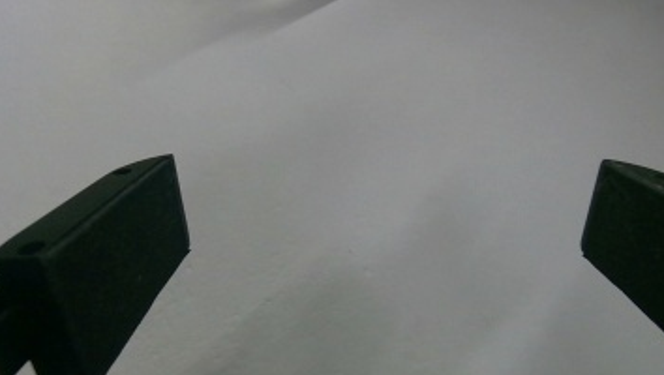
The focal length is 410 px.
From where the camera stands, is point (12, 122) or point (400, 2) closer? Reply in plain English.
Pretty sure it's point (12, 122).

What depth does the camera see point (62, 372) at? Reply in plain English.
The camera is 63 millimeters from point (62, 372).

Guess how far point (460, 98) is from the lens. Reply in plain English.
191 millimeters from the camera.

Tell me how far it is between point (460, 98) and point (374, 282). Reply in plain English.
It comes to 102 millimeters.

